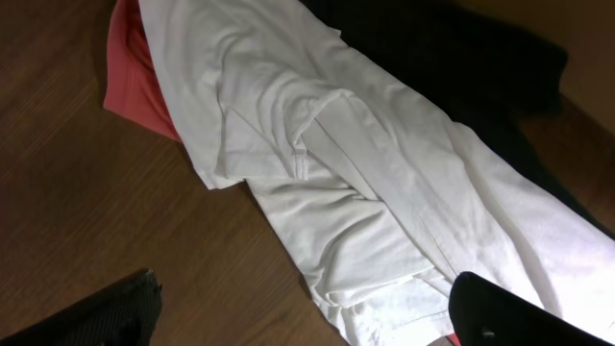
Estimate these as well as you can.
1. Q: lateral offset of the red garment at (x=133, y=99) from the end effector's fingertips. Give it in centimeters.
left: 16.1 centimeters
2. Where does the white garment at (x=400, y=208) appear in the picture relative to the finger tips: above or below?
above
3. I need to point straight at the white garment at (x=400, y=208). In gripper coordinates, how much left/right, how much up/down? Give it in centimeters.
right: 8.4 centimeters, down: 7.4 centimeters
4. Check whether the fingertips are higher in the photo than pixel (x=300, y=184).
no
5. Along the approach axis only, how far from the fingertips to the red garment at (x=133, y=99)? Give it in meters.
0.216 meters
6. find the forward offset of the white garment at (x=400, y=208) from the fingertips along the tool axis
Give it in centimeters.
16.9 centimeters
